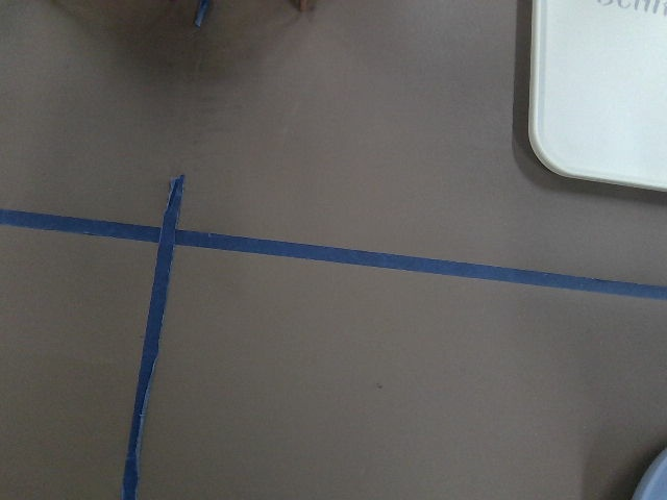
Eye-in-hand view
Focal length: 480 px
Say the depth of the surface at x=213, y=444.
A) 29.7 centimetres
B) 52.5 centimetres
A
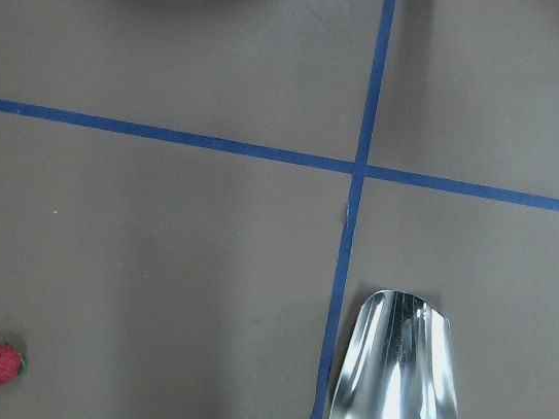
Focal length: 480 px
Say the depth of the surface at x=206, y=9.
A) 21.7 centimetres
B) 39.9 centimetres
B
